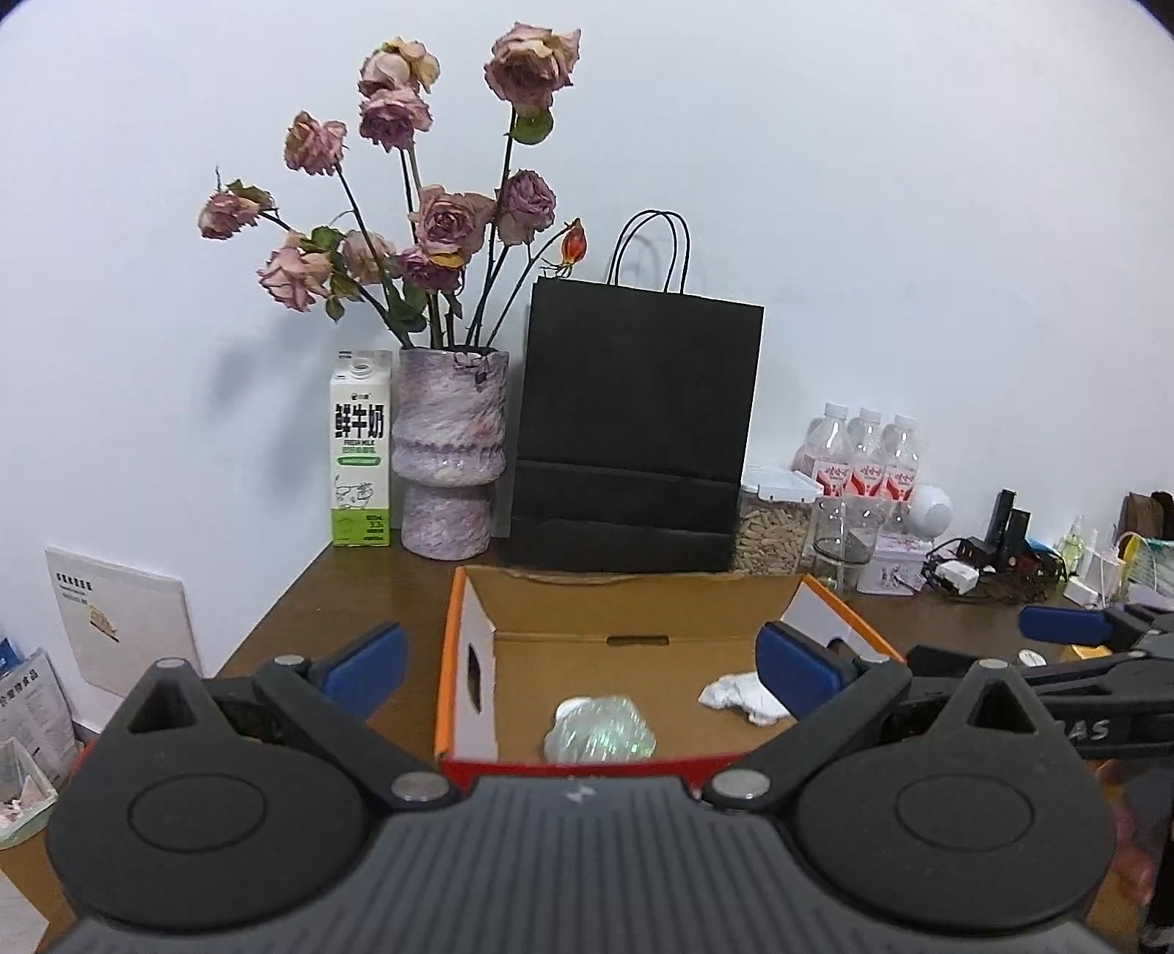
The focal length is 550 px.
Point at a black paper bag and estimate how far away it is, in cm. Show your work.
Position in the image: (632, 441)
Edge pixels: (521, 419), (744, 446)
Apparent size = √((744 − 521)² + (446 − 419)²) = 225 px
True size ≈ 25.1 cm
Depth = focal length × true size / apparent size = 550 × 25.1 / 225 = 61.4 cm
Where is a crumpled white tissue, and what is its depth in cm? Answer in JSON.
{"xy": [742, 698], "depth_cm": 39.5}
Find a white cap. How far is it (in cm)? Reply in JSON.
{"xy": [836, 411], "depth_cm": 67.5}
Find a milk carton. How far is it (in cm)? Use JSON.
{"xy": [360, 459], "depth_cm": 60.7}
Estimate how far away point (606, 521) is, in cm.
62.3
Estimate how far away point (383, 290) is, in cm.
59.0
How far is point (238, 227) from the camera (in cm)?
44.4
